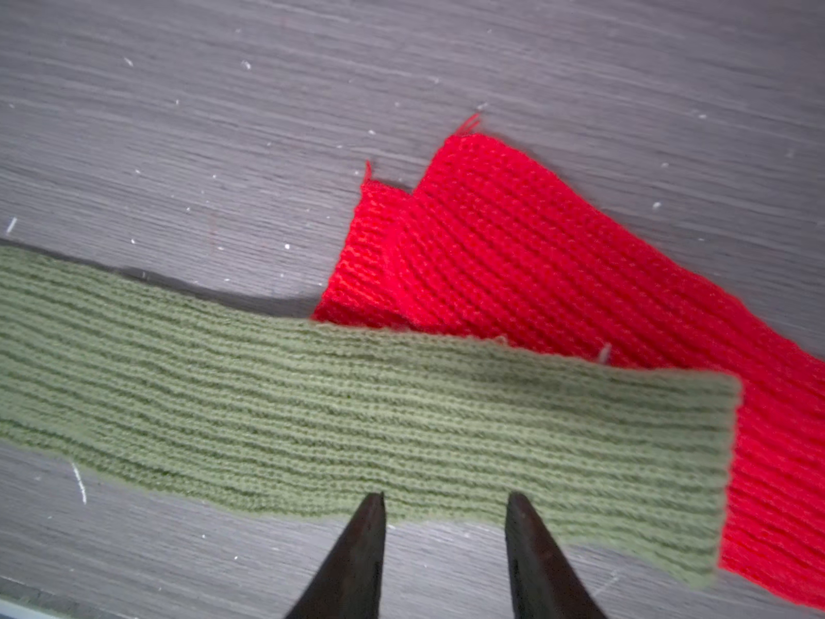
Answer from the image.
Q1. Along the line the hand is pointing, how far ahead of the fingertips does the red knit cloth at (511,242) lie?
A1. About 92 mm

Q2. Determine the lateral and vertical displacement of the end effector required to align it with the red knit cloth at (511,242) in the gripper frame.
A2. 23 mm to the right, 43 mm up

